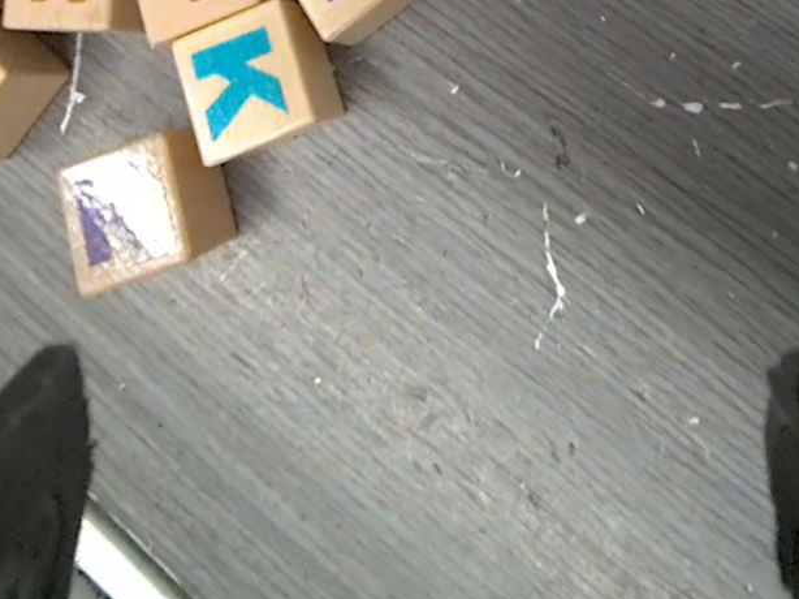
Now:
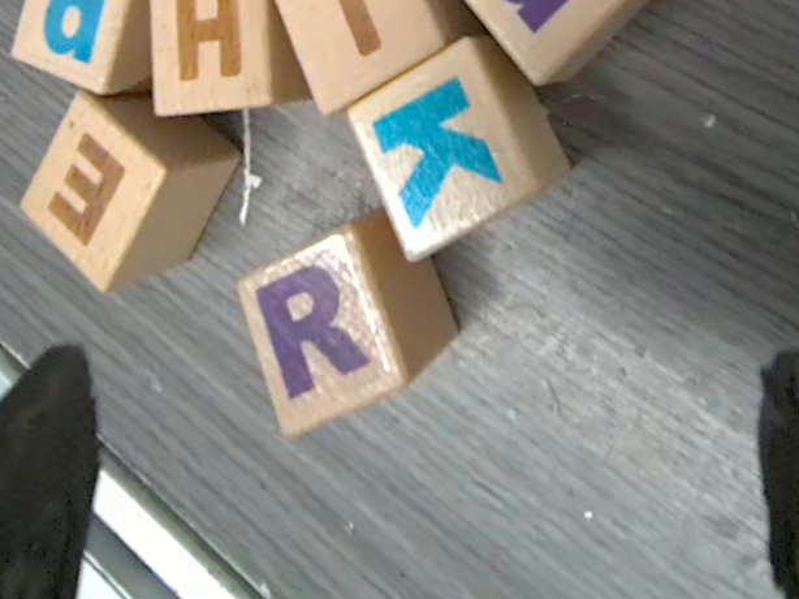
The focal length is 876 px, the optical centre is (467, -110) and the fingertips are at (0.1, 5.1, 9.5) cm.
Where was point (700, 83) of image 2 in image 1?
[451, 59]
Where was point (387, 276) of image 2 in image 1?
[184, 178]
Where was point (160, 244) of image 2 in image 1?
out of view
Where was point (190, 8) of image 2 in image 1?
out of view
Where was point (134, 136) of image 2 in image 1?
out of view
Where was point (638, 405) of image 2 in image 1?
[368, 299]
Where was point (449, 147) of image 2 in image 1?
[250, 80]
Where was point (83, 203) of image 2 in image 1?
out of view
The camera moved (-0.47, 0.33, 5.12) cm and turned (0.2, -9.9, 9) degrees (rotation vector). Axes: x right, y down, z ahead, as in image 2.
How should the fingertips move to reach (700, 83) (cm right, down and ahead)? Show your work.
In image 1: (451, 59)
Lens distortion: small
Without the rotation = (451, 59) rotated by (-0.2, 9.9, -9) degrees = (630, 53)
Parallax in x = 630 - 700 = -70 px
Pixels from centre = 630 - 467 = 163 px
Depth = (focal length × move right - pixels from centre × move ahead) / parallax = (876 × (-0.47) - 163 × 5.12) / (-70) = (-411.72 - 834.56) / (-70) = -1246.28 / (-70) = 17.8 cm
Right of the camera ≈ 4.8 cm
Down from the camera ≈ 3.7 cm
From the fingertips = (right, down, depth) - fingertips = (4.8, 3.7, 17.8) - (0.1, 5.1, 9.5) = (4.7, -1.4, 8.3) cm
Between the fingers? no
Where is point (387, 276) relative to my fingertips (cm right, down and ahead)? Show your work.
In image 1: (184, 178)
Lens distortion: small
Without the rotation = (184, 178) rotated by (-0.2, 9.9, -9) degrees = (389, 199)
Parallax in y = 199 - 276 = -77 px
Pixels from centre = 199 - (-110) = 309 px
Depth = (focal length × move down - pixels from centre × move ahead) / parallax = (876 × 0.33 - 309 × 5.12) / (-77) = (289.08 - 1582.08) / (-77) = -1293 / (-77) = 16.8 cm
Right of the camera ≈ -1.5 cm
Down from the camera ≈ 6.9 cm
From the fingertips = (right, down, depth) - fingertips = (-1.5, 6.9, 16.8) - (0.1, 5.1, 9.5) = (-1.6, 1.8, 7.3) cm
Between the fingers? no
